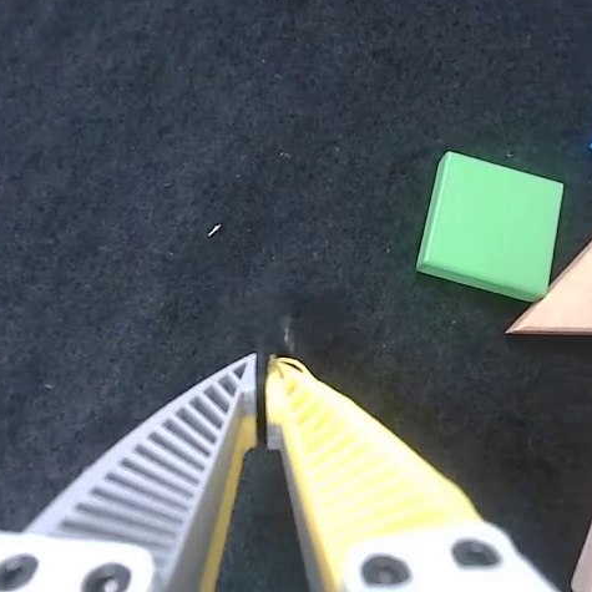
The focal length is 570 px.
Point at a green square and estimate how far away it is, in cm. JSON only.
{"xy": [494, 214], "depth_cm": 15.6}
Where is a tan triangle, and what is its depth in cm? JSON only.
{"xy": [591, 299], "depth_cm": 15.4}
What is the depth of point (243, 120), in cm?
16.9
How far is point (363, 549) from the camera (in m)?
0.075
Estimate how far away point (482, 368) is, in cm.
15.5
